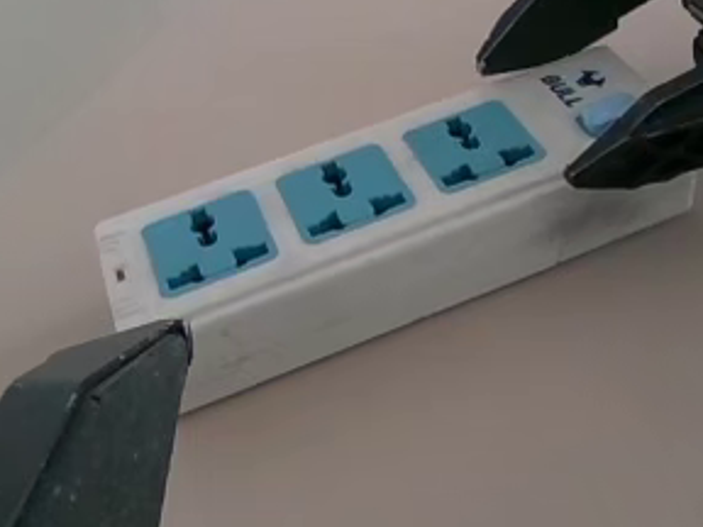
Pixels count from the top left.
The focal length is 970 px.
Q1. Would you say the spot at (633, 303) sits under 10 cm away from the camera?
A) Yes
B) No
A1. B)

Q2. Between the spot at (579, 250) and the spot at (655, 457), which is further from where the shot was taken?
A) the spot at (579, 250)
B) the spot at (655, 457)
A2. A)

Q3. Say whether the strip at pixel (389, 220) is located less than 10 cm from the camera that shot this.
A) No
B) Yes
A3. A)

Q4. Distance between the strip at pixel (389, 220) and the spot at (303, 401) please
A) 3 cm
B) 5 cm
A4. B)

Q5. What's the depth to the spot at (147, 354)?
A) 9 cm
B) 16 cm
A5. A)

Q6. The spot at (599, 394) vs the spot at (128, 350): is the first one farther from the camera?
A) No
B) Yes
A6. B)

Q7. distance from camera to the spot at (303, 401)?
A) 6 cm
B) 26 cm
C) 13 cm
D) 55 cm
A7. B)

